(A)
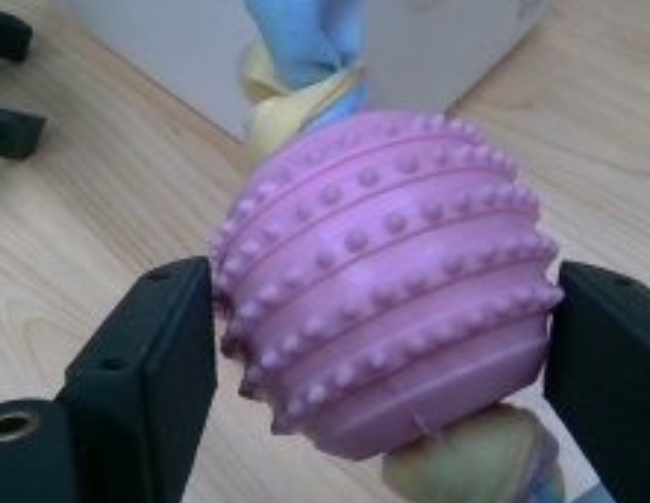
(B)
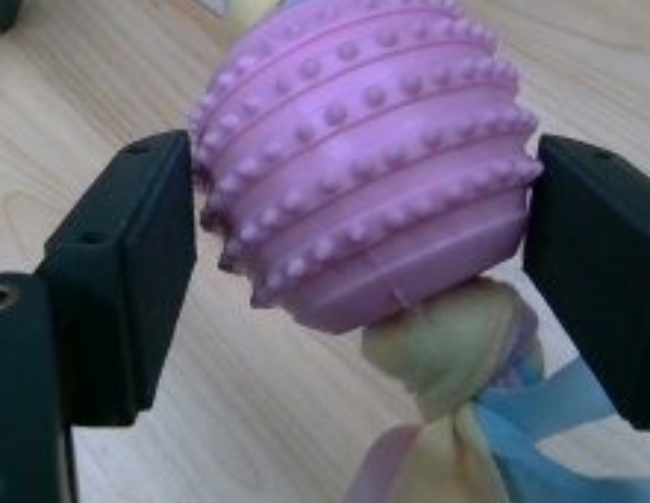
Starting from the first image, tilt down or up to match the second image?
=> down
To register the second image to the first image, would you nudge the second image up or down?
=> down
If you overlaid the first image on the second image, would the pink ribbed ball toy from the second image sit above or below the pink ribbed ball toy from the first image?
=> above
